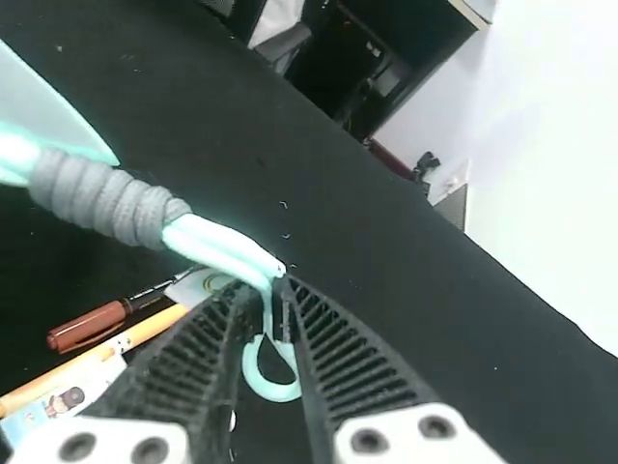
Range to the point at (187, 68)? ~43.9cm
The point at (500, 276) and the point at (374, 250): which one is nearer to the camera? the point at (374, 250)
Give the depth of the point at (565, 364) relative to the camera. ~48.0cm
